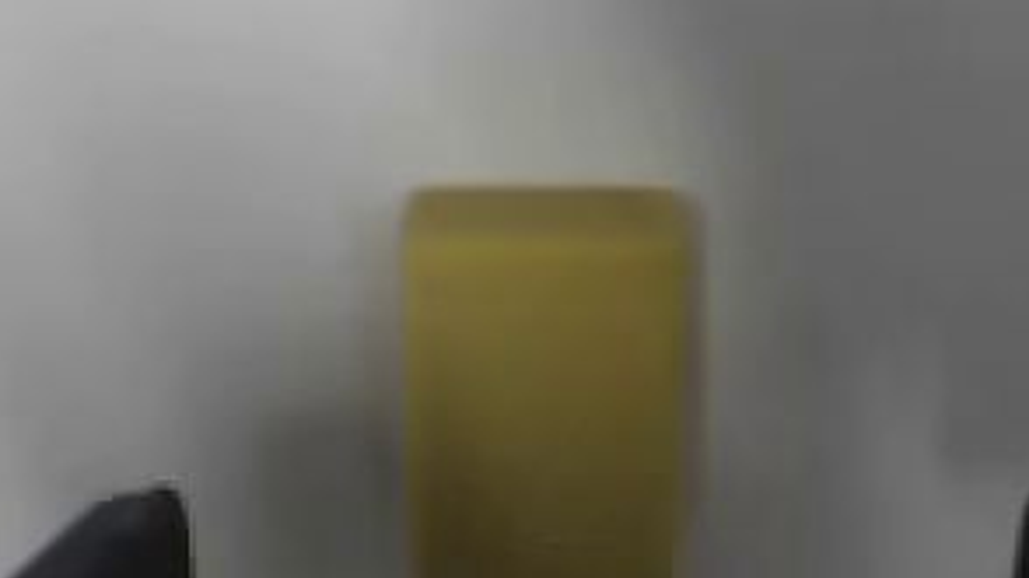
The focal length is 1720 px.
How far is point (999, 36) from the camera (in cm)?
13.3
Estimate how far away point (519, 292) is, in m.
0.127
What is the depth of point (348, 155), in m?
0.136
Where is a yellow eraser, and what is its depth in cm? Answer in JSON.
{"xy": [551, 397], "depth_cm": 12.9}
